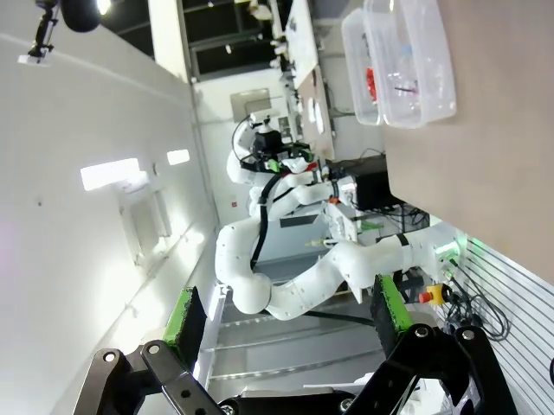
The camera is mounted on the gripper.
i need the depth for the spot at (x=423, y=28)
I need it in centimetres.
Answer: about 52.7 cm
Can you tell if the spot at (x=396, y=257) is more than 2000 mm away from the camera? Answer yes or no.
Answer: no
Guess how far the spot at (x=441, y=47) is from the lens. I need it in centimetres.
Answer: about 53.5 cm
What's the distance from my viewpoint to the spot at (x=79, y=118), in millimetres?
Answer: about 1944 mm
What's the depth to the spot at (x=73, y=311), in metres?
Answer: about 1.611 m
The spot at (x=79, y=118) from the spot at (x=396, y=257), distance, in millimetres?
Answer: about 2279 mm
